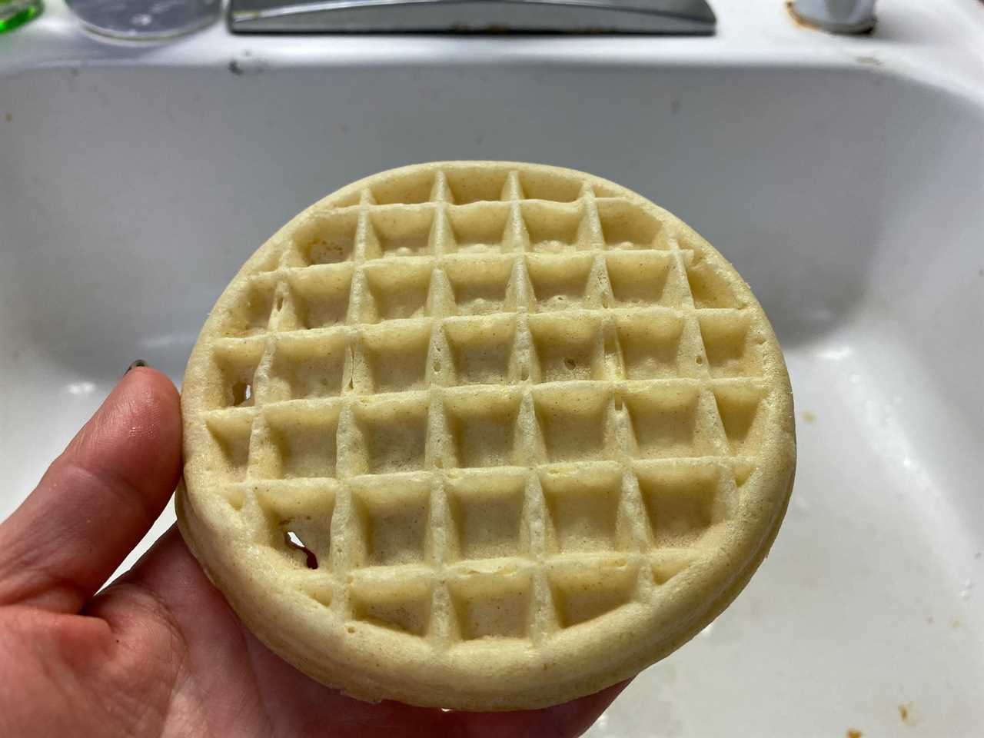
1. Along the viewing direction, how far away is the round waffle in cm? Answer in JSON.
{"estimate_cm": 19.6}
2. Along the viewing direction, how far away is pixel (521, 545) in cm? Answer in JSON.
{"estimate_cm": 18.6}
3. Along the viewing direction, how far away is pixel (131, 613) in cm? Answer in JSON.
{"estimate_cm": 20.4}
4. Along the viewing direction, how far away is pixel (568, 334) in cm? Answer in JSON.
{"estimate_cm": 20.3}
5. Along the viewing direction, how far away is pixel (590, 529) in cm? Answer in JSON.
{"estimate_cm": 18.9}
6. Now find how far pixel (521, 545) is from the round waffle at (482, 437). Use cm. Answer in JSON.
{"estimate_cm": 2.0}
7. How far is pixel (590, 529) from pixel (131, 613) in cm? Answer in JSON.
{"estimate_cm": 8.1}
